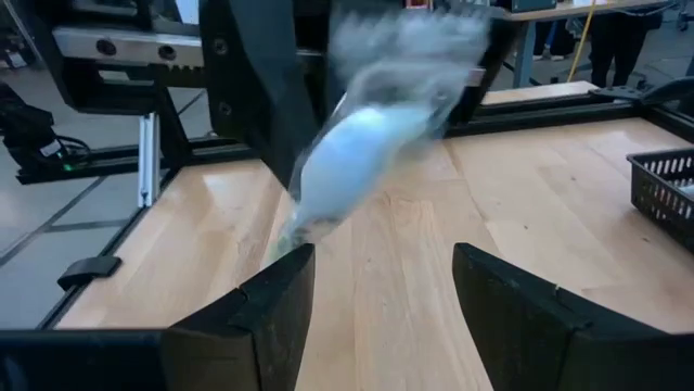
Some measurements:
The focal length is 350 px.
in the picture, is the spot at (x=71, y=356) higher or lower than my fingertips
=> Lower.
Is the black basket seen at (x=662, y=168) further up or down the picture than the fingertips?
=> Up.
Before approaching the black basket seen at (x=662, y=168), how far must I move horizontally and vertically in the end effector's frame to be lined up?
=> 30.4 centimeters to the right / 4.1 centimeters down.
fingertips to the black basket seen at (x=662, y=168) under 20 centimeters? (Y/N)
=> N.
